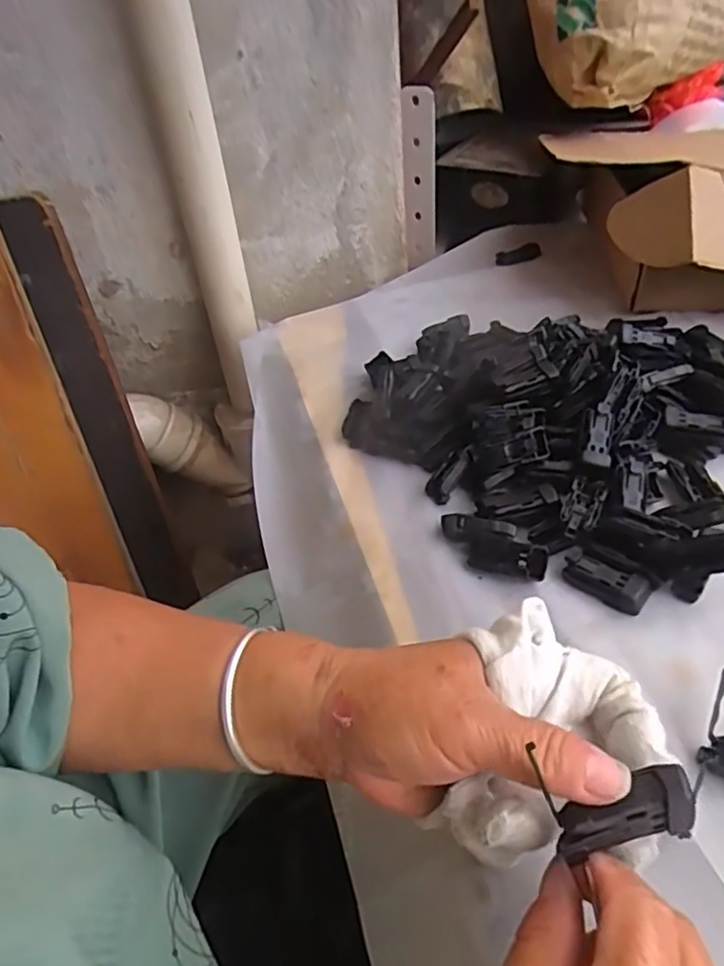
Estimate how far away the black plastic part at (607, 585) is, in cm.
36.9
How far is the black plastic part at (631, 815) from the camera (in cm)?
21.8
